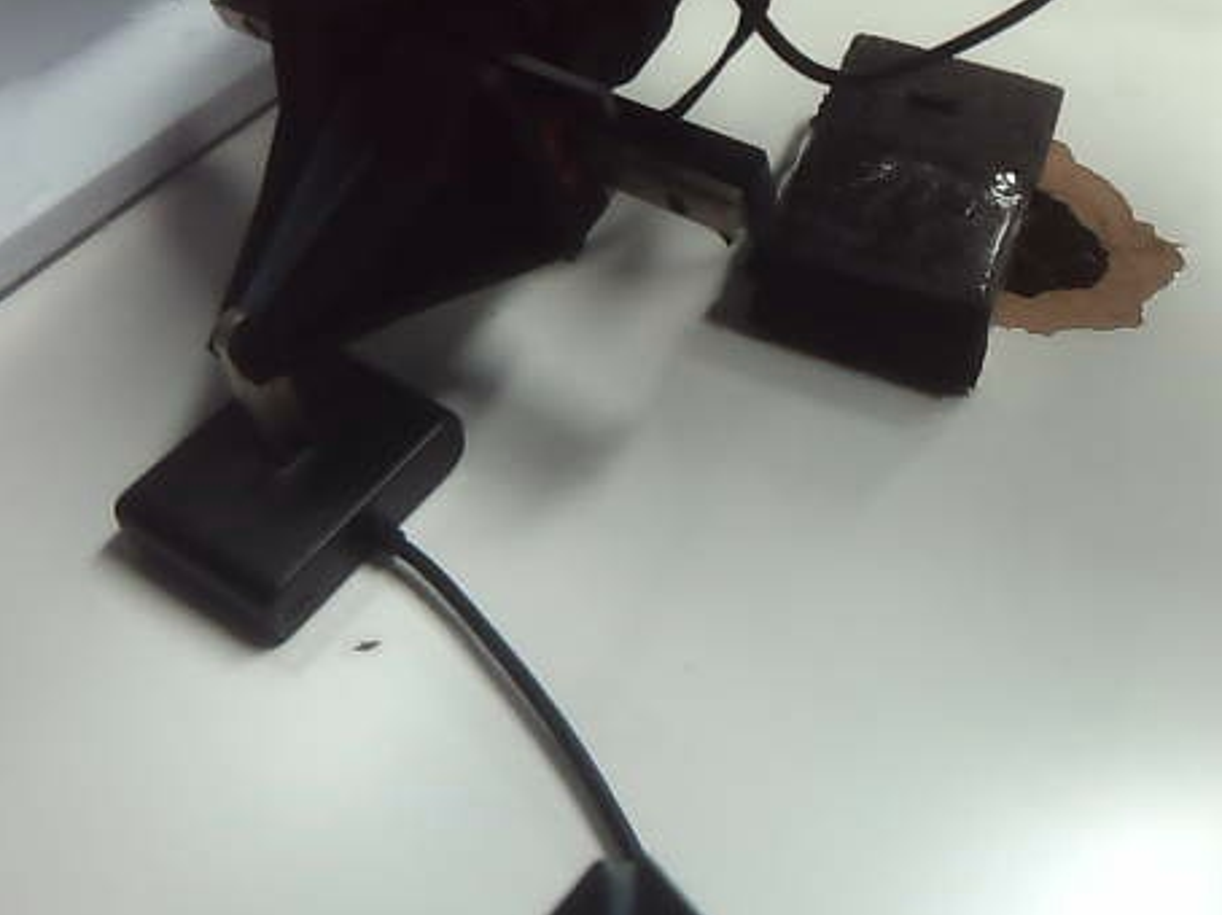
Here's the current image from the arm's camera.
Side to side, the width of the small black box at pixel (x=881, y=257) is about 2.5 in.
